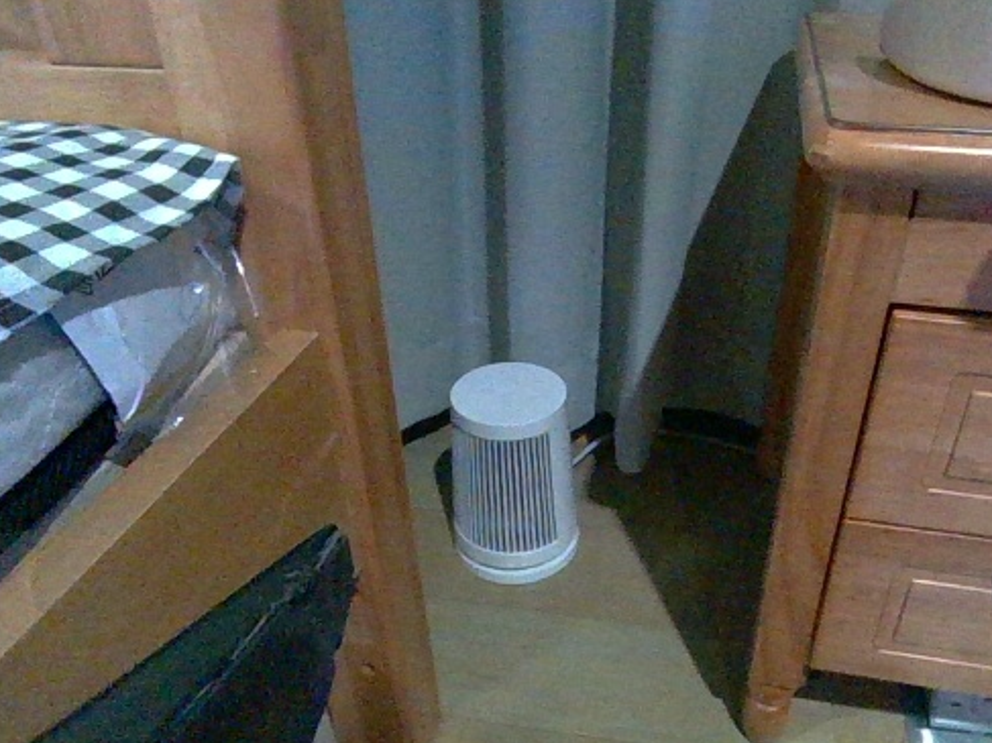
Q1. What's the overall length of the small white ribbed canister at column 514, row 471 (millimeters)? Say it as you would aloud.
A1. Two hundred twenty-five millimetres.

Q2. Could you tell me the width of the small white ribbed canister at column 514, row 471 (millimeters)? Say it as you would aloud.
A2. One hundred twenty millimetres.

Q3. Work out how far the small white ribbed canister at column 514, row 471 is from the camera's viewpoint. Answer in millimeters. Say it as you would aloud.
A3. Seven hundred eighty-two millimetres.

